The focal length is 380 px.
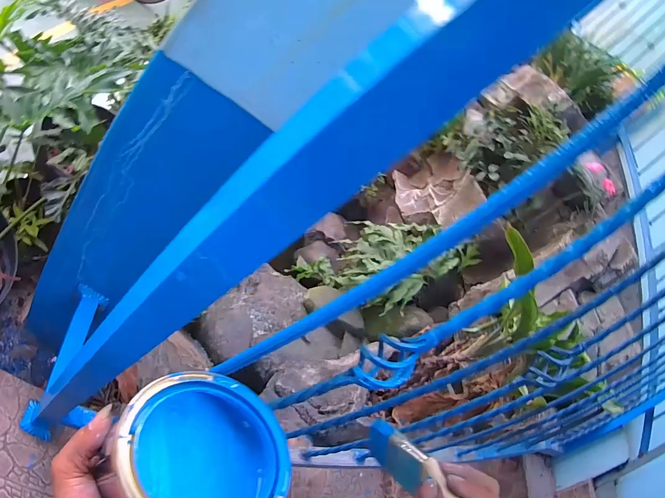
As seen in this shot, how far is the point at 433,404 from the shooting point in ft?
2.977

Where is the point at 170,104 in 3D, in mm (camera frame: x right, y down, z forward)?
(-193, -179, 414)

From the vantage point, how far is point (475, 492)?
9.27 inches

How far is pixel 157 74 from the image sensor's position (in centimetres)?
38.8

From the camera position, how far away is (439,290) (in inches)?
70.40

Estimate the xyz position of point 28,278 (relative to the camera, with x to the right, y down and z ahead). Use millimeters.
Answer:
(-857, 84, 832)

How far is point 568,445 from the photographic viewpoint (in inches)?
38.72

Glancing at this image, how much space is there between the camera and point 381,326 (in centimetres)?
147.0

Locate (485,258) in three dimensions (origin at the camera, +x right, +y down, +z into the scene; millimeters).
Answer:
(617, 35, 1445)

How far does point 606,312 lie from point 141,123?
1531 millimetres

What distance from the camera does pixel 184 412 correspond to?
21.7cm

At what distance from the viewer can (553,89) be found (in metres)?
1.551

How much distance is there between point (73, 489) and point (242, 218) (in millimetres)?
228

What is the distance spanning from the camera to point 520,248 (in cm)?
77.0
